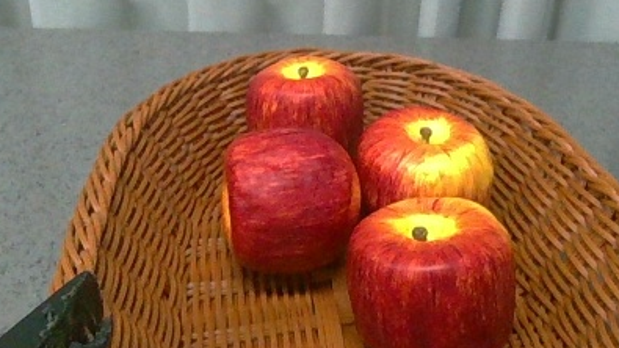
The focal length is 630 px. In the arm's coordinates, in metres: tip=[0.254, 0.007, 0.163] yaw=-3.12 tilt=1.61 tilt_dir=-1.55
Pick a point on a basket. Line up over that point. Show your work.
Basket: pixel (155, 281)
Going straight down, the gripper lands: below the picture
Gap right in the picture ≈ -0.068 m
Gap up in the picture ≈ 0.142 m
Picture right, in the arm's axes = (cos(yaw), sin(yaw)) = (cos(-3.12), sin(-3.12)) = (-1.000, -0.022)
Picture up, in the arm's axes = (-sin(yaw), cos(yaw)) = (0.022, -1.000)
Move = gap right · picture right + gap up · picture up = -0.068 · (-1.000, -0.022) + 0.142 · (0.022, -1.000) = (0.071, -0.141) m
Goal = tip + move = (0.254, 0.007) + (0.071, -0.141) = (0.325, -0.134) m
Distance to move = √(0.071² + (-0.141)²) = 0.158 m
Lined up before the move (within 0.02 m)? 0.158 ≥ 0.02, so no
